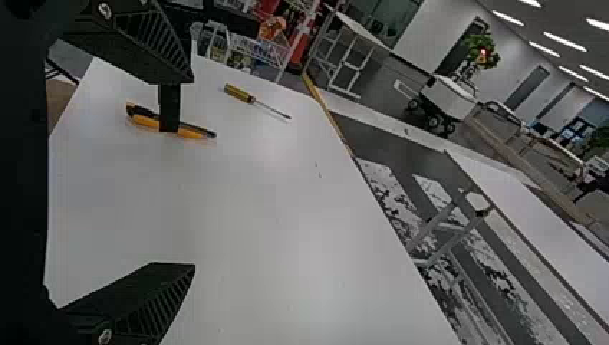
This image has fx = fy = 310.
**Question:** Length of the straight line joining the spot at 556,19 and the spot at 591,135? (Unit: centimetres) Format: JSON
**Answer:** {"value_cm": 216.9}

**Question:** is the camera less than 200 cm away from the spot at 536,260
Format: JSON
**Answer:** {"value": false}

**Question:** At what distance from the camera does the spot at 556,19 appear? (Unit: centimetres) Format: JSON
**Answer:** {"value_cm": 552.5}

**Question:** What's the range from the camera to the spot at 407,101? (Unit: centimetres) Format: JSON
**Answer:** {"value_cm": 552.7}

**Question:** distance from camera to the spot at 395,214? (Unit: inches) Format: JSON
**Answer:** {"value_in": 88.6}

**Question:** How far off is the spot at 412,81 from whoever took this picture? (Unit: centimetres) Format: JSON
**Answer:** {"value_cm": 617.5}

